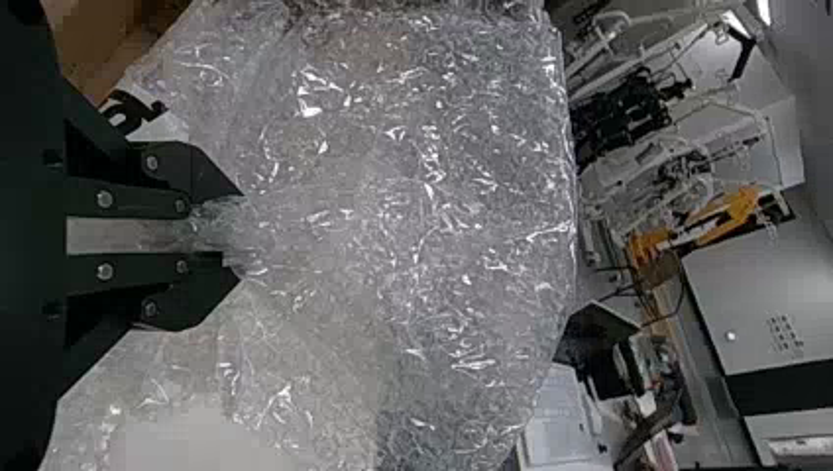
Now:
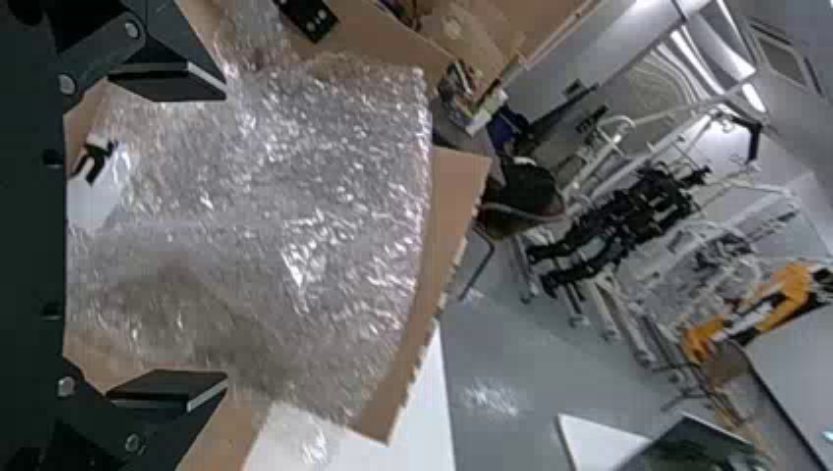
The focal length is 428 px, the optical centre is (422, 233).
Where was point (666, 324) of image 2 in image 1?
[618, 230]
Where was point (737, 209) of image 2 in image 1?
[710, 127]
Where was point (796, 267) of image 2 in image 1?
[747, 191]
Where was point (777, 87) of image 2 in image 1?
[788, 0]
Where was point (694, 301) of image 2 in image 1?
[648, 211]
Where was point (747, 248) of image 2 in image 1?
[706, 167]
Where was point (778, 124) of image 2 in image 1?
[779, 42]
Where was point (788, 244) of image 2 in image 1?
[744, 167]
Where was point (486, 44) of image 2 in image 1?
out of view
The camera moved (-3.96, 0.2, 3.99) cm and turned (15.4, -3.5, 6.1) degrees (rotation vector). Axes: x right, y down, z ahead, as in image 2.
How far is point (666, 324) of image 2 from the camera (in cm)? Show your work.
Match in image 1: (618, 230)
Lens distortion: small
Without the rotation = (618, 230) rotated by (-15.4, 3.5, -6.1) degrees = (662, 325)
Shift in x = 662 - 666 = -4 px, too small to triangulate
Estimated depth ≈ 476.7 cm
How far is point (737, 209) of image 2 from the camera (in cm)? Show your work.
Match in image 1: (710, 127)
Lens distortion: small
Without the rotation = (710, 127) rotated by (-15.4, 3.5, -6.1) degrees = (730, 211)
Shift in x = 730 - 737 = -7 px, too small to triangulate
Estimated depth ≈ 510.6 cm
